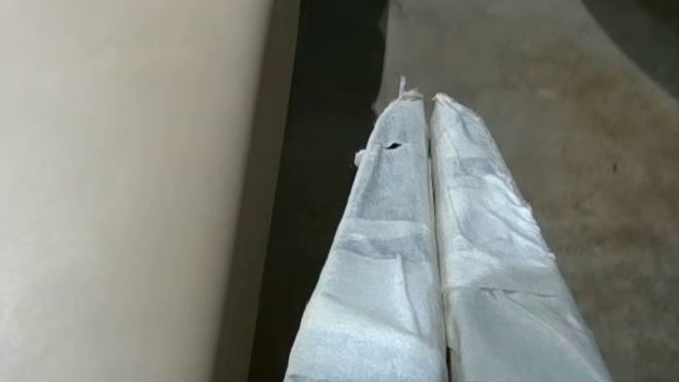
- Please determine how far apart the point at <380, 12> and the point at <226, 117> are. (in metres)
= 0.666
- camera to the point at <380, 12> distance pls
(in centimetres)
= 100.9
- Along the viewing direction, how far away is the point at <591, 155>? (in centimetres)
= 89.4
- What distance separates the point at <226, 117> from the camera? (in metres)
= 0.397
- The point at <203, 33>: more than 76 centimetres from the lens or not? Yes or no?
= No.
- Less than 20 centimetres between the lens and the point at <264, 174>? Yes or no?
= No.
